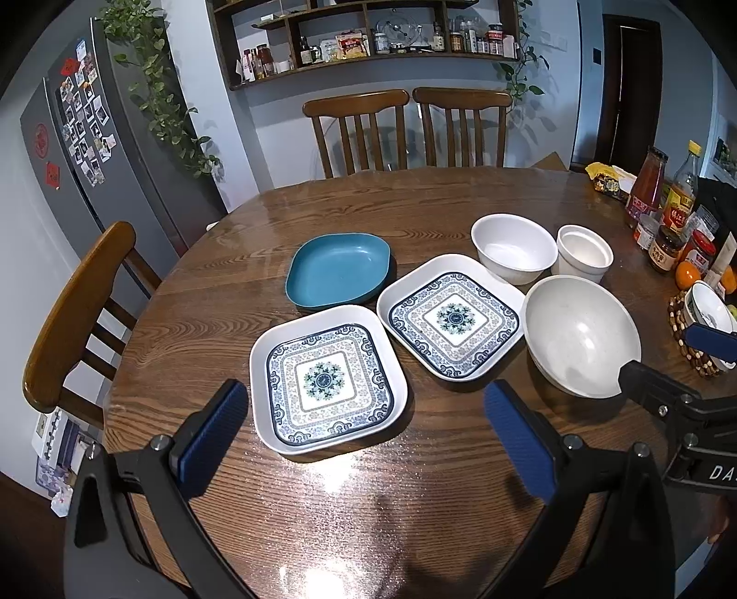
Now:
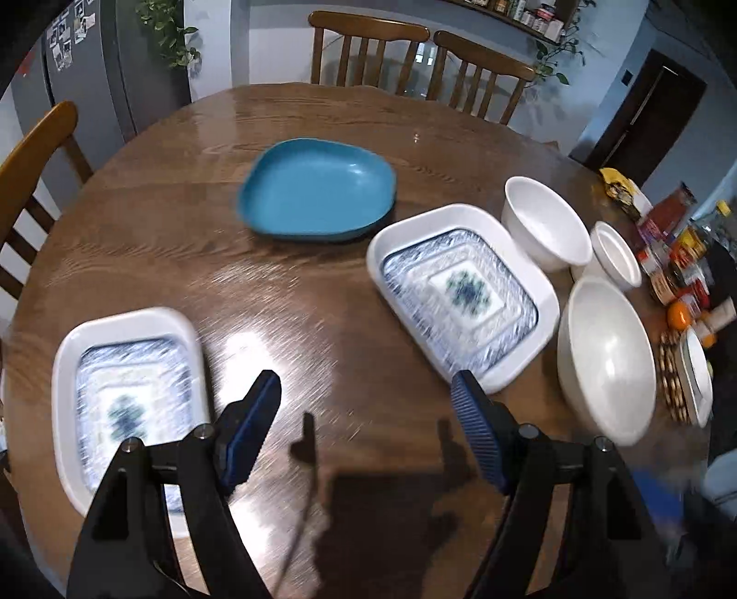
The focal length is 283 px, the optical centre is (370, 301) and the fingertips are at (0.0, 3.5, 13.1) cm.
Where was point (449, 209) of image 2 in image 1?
[434, 261]
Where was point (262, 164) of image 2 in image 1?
[297, 261]
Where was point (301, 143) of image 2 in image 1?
[320, 240]
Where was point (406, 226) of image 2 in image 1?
[402, 283]
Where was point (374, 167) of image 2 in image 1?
[374, 245]
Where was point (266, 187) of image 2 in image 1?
[303, 277]
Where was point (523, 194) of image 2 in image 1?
[488, 231]
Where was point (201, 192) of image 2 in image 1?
[257, 287]
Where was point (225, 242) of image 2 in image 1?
[284, 318]
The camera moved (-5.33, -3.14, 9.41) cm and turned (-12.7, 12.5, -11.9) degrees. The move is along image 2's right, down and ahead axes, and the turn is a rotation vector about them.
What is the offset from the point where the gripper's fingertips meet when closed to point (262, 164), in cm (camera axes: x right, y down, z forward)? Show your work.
Match in image 1: (297, 261)
Lens distortion: too large to triangulate
Depth by eye ≈ 23.1 cm
Right of the camera ≈ -10.1 cm
Down from the camera ≈ -12.9 cm
From the fingertips = (right, down, depth) − fingertips = (-10.1, -12.9, 23.1) − (0.0, 3.5, 13.1) = (-10.1, -16.4, 10.0) cm
Between the fingers? no
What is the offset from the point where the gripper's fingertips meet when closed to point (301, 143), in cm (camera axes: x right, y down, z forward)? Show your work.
Match in image 1: (320, 240)
Lens distortion: too large to triangulate
Depth by eye ≈ 25.0 cm
Right of the camera ≈ -6.9 cm
Down from the camera ≈ -16.1 cm
From the fingertips = (right, down, depth) − fingertips = (-6.9, -16.1, 25.0) − (0.0, 3.5, 13.1) = (-6.9, -19.6, 11.9) cm
Between the fingers? no
